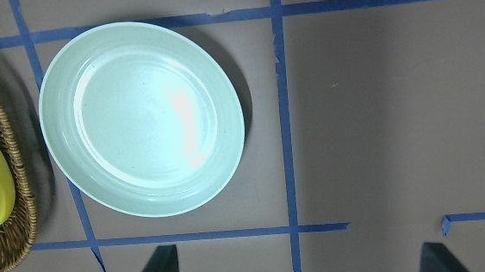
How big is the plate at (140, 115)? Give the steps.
Real size ~ 19.5 cm
Opposite edges: (66, 44), (216, 194)
Size in pixels = sqrt((216 - 66)**2 + (194 - 44)**2) = 212 px
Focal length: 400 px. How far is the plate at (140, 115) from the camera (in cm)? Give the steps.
Distance from the camera = focal length * real size / size in pixels = 400 * 19.5 / 212 = 36.8 cm
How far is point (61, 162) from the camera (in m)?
0.40
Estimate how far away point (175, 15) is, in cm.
36.7
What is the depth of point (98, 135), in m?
0.41
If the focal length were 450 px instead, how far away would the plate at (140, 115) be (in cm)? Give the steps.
Distance from the camera = focal length * real size / size in pixels = 450 * 19.5 / 212 = 41.4 cm
